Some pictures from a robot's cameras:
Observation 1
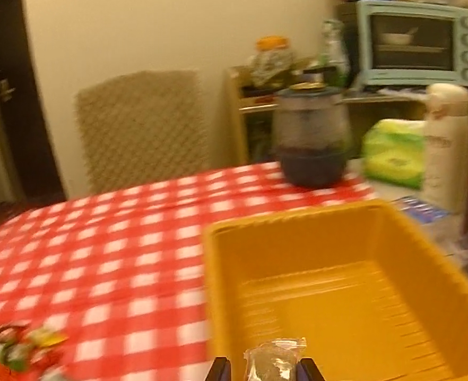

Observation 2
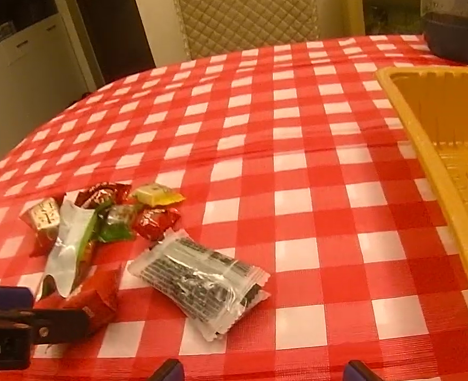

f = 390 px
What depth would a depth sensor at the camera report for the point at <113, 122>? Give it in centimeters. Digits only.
53.0
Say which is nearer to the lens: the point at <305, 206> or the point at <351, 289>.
point at <351, 289>
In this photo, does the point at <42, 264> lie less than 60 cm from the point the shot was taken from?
yes
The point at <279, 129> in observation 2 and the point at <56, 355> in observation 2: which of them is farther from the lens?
point at <279, 129> in observation 2
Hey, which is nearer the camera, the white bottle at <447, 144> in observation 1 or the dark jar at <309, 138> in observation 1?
white bottle
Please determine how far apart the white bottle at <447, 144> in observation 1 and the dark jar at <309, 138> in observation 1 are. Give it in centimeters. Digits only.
21.7
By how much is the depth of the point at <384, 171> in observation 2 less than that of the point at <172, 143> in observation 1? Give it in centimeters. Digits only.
102.6
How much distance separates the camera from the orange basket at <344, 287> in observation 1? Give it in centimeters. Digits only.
39.7
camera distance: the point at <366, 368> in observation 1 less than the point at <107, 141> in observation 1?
yes
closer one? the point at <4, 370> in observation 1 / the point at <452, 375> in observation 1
point at <452, 375> in observation 1
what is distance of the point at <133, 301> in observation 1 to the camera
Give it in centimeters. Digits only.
42.5
